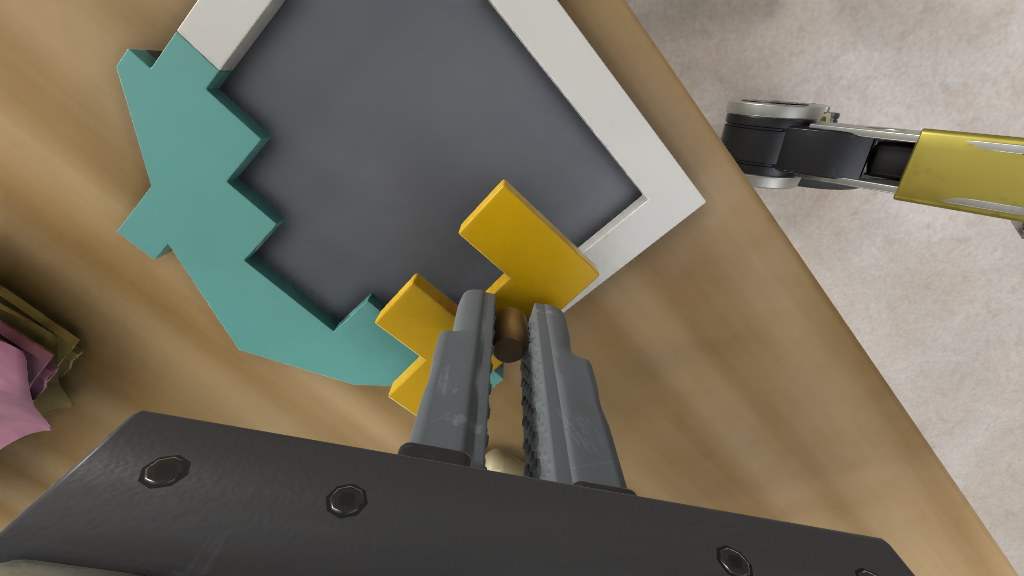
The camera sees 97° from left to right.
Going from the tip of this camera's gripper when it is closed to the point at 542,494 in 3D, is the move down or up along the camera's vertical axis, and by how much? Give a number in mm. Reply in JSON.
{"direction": "down", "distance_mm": 16}

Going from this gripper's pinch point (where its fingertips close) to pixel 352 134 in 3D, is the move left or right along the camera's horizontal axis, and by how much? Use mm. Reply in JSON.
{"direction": "left", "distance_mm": 58}

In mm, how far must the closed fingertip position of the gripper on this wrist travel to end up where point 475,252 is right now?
46

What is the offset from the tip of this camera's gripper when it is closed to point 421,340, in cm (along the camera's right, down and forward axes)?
(-3.0, 0.6, 0.5)

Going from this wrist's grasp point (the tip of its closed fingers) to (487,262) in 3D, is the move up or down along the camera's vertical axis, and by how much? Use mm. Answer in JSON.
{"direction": "up", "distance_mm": 22}

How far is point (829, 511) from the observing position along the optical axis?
274 millimetres

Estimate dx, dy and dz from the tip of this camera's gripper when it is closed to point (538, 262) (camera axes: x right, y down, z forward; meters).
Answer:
(0.010, -0.020, -0.007)

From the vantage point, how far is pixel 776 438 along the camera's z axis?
0.815 feet

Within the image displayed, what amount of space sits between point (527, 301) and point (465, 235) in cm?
3.0

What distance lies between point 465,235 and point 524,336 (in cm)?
3.6

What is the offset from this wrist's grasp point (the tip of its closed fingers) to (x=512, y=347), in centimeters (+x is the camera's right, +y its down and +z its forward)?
(0.1, 0.6, -1.6)

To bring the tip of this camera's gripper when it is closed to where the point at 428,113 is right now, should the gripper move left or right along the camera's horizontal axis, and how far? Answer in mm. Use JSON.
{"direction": "left", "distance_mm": 29}

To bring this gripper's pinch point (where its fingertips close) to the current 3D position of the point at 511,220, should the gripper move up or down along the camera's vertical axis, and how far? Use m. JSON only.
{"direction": "up", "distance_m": 0.033}

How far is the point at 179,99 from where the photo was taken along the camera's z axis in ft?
0.51

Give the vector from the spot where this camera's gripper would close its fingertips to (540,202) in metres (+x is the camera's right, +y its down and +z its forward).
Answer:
(0.012, -0.046, 0.027)

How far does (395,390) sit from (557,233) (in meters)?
0.08

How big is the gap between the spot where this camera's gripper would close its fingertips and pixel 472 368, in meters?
0.05

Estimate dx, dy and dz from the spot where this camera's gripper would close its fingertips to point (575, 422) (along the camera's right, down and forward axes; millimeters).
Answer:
(15, 17, -55)

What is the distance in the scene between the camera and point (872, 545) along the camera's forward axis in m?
0.07

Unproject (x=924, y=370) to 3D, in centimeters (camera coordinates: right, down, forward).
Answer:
(107.6, 21.5, 118.4)
